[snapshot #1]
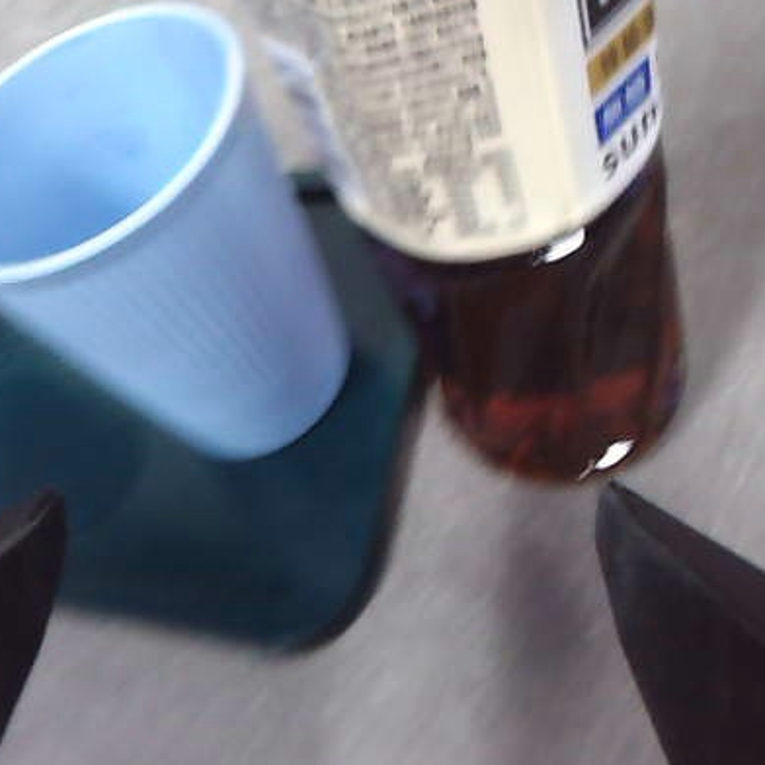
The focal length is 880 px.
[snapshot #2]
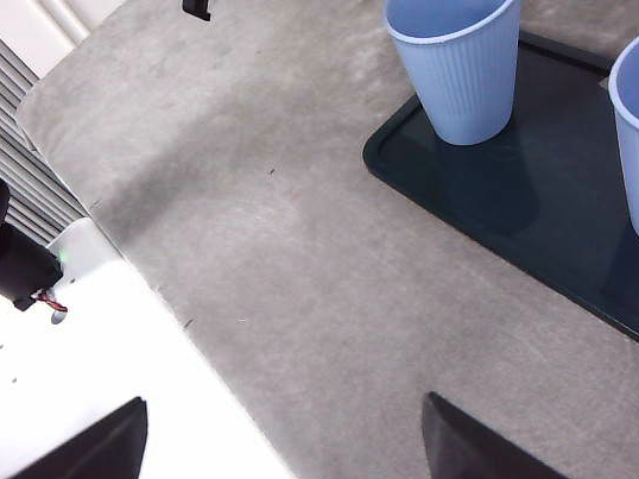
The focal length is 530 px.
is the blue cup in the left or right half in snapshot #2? Right.
